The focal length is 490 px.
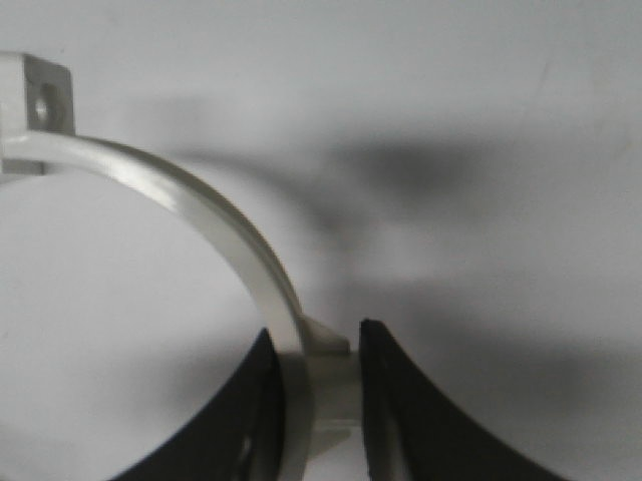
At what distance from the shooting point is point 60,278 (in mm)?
164

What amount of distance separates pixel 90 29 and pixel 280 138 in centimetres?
6.8

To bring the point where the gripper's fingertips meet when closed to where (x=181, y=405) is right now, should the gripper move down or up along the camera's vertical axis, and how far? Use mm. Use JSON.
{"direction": "down", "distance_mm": 27}

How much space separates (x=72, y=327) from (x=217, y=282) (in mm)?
50

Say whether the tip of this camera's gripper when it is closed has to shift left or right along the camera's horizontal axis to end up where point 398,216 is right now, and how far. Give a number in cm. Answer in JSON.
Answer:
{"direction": "right", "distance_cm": 2.4}

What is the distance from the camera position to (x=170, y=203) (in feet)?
0.31

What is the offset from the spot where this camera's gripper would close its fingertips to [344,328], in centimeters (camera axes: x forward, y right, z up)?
(4.8, 0.6, -0.1)

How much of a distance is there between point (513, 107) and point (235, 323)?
11.5cm

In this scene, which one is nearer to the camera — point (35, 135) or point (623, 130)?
point (35, 135)

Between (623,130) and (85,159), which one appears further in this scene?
(623,130)

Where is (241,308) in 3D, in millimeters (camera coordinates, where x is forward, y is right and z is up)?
(164, -25, -26)

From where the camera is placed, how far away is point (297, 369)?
98 mm

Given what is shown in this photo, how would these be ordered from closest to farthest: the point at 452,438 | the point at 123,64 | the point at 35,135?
the point at 452,438
the point at 35,135
the point at 123,64

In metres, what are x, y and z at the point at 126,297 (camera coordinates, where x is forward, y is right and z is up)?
(0.164, -0.063, -0.023)

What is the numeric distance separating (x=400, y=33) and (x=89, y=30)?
0.323 feet

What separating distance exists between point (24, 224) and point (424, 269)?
0.13 meters

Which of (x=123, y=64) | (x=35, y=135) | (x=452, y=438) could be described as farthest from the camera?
(x=123, y=64)

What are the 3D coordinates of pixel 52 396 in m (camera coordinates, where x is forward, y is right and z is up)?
(0.166, -0.088, -0.056)

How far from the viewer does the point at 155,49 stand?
158mm

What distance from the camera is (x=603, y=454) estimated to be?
16.8 cm

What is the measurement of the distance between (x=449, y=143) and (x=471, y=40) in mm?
33

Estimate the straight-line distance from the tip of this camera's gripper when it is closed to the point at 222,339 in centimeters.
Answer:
6.0

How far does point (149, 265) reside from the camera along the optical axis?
16.3 centimetres

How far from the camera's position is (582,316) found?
0.17m

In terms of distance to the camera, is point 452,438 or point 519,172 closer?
point 452,438

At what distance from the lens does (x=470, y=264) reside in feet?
0.54

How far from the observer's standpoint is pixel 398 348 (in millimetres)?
100
